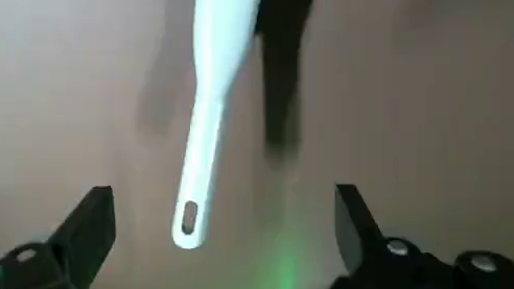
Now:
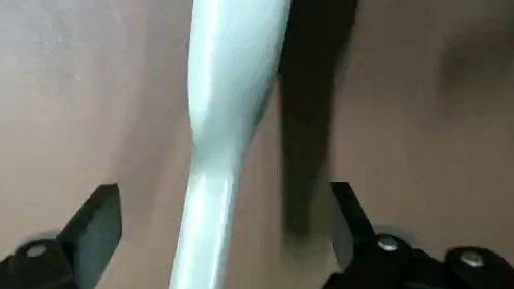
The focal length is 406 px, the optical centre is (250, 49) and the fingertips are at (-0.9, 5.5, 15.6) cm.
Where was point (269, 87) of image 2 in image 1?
[246, 54]
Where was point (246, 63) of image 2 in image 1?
[229, 47]
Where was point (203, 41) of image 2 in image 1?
[202, 26]
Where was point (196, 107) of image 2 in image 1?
[199, 64]
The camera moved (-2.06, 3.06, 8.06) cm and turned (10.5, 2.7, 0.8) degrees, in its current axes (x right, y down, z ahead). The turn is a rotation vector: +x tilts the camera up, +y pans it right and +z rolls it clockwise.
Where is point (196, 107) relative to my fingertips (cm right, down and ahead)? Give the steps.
Match in image 1: (199, 64)
Lens distortion: small
Without the rotation = (199, 64) rotated by (-10.5, -2.7, -0.8) degrees = (179, 141)
Disparity in y = 141 - 107 = 34 px
Pixels from centre = 141 - 49 = 92 px
Depth = (focal length · move down - pixels from centre · move ahead) / disparity = (406 · 3.06 - 92 · 8.06) / 34 = (1242.36 - 741.52) / 34 = 500.84 / 34 = 14.7 cm
Right of the camera = (x - centre x) · depth / focal length = (196 - 250) · 14.7 / 406 = -2.0 cm
Down from the camera = (y - centre y) · depth / focal length = (107 - 49) · 14.7 / 406 = 2.1 cm
From the fingertips = (right, down, depth) - fingertips = (-2.0, 2.1, 14.7) - (-0.9, 5.5, 15.6) = (-1.1, -3.4, -0.9) cm
Between the fingers? no
